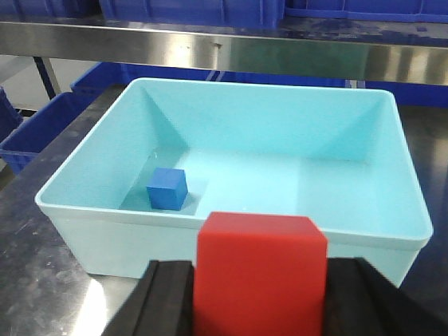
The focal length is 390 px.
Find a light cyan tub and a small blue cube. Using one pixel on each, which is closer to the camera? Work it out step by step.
Light cyan tub: at (271, 187), depth ≈ 48.3 cm
Small blue cube: at (166, 189), depth ≈ 43.4 cm
Comparison: 43.4 < 48.3
Closer to the camera: small blue cube
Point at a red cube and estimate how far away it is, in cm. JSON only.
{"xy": [262, 291], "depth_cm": 10.0}
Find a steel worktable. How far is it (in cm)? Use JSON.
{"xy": [56, 279], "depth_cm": 38.1}
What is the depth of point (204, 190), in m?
0.481
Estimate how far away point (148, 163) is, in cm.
52.4
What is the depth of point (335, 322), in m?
0.087
